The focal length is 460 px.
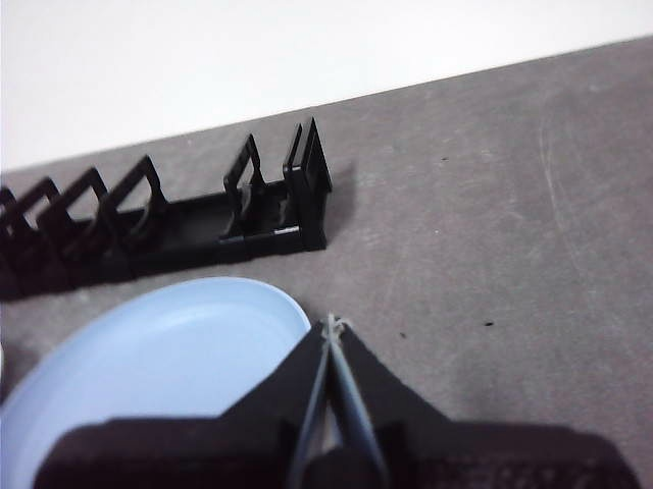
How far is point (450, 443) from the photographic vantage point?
0.06 metres

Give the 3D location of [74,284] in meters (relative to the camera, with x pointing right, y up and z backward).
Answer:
(-0.244, -0.040, -0.435)

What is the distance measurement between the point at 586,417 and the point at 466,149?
32.6 centimetres

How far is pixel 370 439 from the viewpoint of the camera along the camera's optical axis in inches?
2.96

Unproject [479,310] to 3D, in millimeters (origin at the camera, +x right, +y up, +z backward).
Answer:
(92, -43, -295)

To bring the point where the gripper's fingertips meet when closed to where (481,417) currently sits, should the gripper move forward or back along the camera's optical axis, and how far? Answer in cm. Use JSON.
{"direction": "forward", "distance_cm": 10.1}

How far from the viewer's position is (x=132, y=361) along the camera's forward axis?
33.4 cm

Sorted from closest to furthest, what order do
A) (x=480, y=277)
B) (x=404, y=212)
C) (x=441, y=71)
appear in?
(x=480, y=277)
(x=404, y=212)
(x=441, y=71)

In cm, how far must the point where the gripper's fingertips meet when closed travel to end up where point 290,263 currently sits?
26.1

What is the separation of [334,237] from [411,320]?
131 mm

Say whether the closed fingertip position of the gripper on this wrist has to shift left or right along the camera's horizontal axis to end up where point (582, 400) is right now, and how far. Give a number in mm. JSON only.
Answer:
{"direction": "right", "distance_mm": 123}

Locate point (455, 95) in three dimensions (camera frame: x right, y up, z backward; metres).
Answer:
(0.166, 0.204, -0.634)

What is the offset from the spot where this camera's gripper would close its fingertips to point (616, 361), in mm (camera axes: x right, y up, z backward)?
(148, -36, -109)

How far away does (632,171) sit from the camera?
38.2cm

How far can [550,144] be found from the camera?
455mm

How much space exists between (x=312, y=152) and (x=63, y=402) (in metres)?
0.28

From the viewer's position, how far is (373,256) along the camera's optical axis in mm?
370

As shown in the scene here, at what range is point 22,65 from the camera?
0.74 m

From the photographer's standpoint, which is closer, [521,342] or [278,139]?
[521,342]

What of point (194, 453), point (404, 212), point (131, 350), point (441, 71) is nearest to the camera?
point (194, 453)

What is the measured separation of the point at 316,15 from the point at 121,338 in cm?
53.6

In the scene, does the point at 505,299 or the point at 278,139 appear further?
the point at 278,139

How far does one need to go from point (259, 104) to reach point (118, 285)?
433 mm

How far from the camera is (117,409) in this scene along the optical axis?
0.976 feet

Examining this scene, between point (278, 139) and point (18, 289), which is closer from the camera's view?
point (18, 289)

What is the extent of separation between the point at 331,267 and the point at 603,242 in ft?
0.65

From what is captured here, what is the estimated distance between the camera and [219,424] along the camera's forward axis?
0.186 ft
